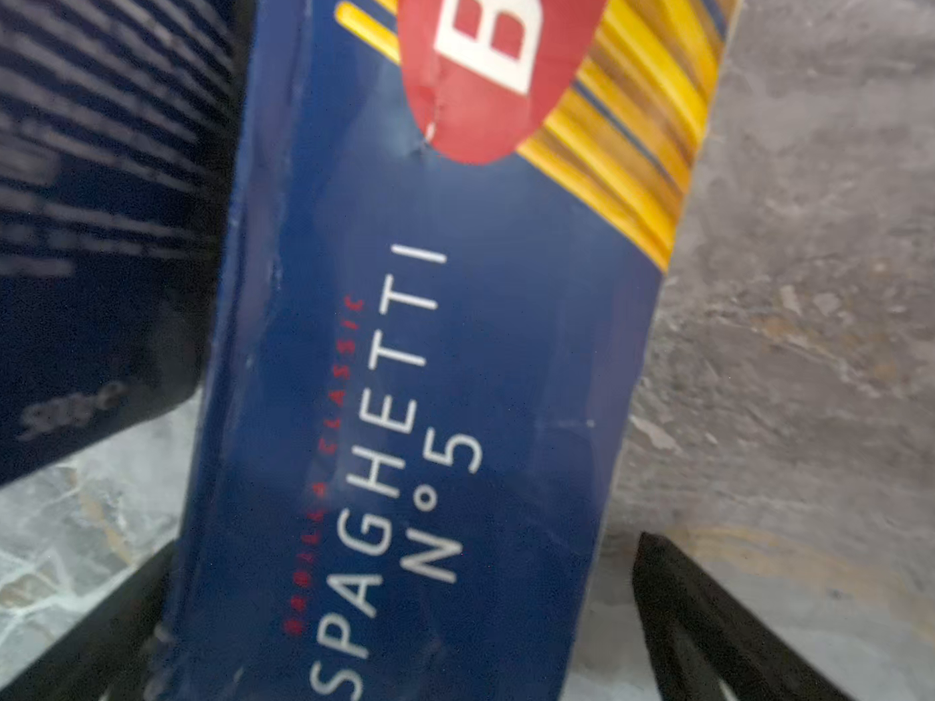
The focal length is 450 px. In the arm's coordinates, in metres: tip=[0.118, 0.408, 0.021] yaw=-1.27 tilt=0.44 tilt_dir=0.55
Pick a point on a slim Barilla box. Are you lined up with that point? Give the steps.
Slim Barilla box: at (487, 60)
Going straight down, the gripper lands at: (422, 543)
Gap right in the picture: about 0.012 m
Gap up in the picture: about 0.083 m
Picture right, in the arm's axes = (cos(yaw), sin(yaw)) = (cos(-1.27), sin(-1.27)) = (0.296, -0.955)
Picture up, in the arm's axes = (-sin(yaw), cos(yaw)) = (0.955, 0.296)
Move = gap right * picture right + gap up * picture up = 0.012 * (0.296, -0.955) + 0.083 * (0.955, 0.296) = (0.083, 0.013) m
New position = tip + move = (0.118, 0.408) + (0.083, 0.013) = (0.201, 0.421) m
Length of the move = sqrt(0.083^2 + 0.013^2) = 0.084 m
Lined up (within 0.02 m)? 0.084 >= 0.02, so no
